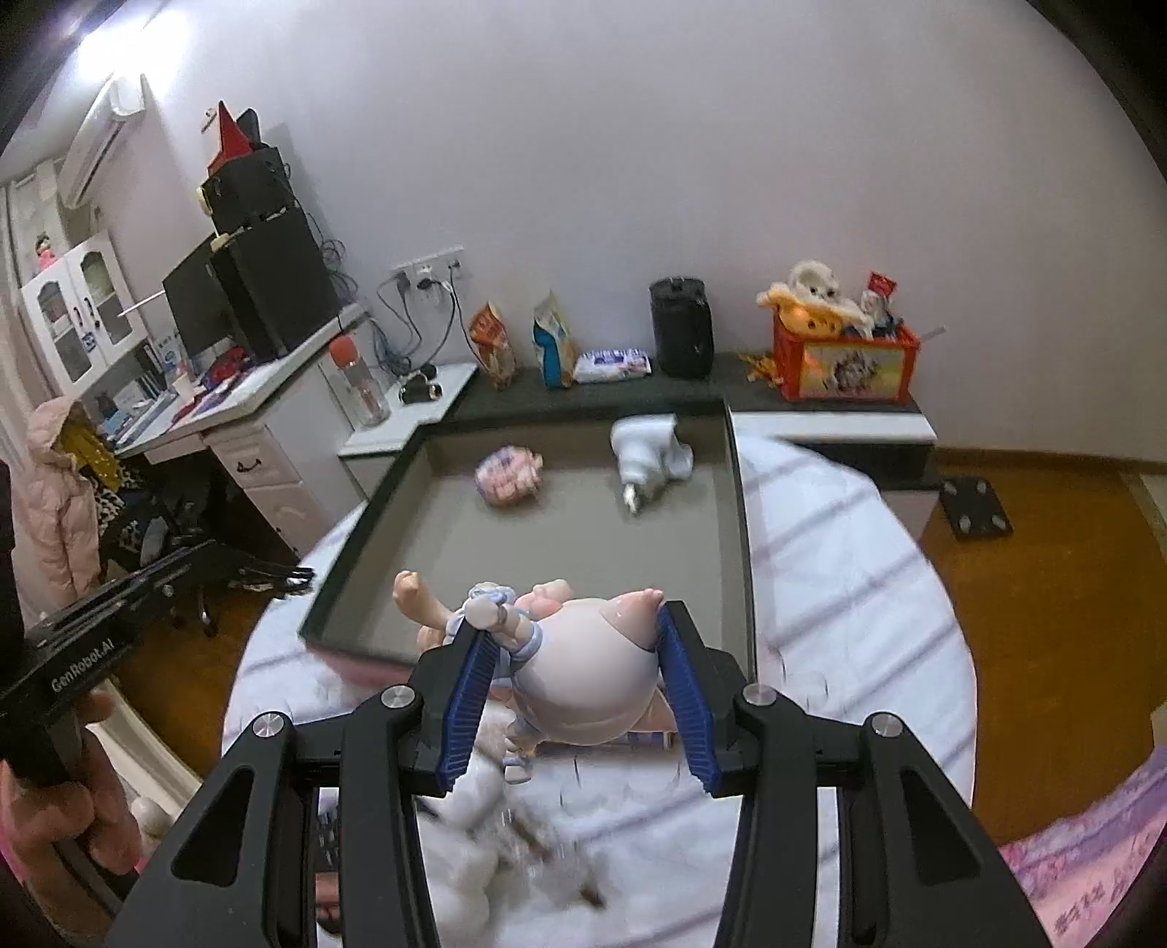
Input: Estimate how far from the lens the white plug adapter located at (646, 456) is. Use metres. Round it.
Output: 0.33 m
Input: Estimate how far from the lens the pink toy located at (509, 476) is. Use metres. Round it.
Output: 0.37 m
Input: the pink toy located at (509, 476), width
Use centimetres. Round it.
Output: 6 cm
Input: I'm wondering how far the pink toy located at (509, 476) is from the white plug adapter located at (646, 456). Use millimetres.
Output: 114 mm
